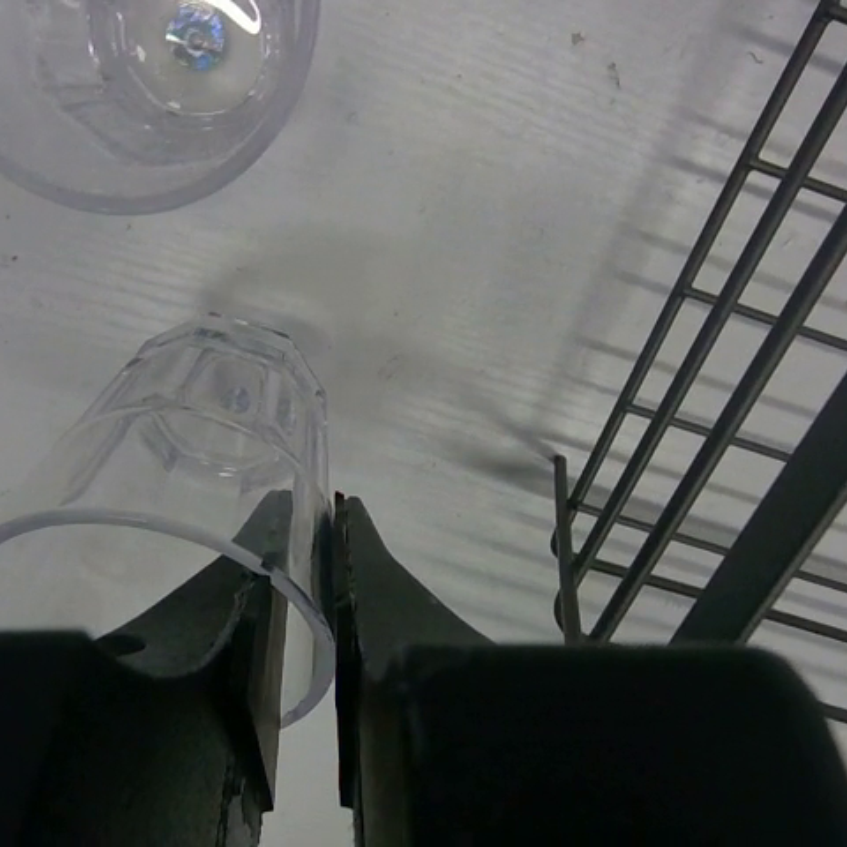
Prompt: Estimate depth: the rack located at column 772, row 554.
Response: 8.5 cm

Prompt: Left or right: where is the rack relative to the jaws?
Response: right

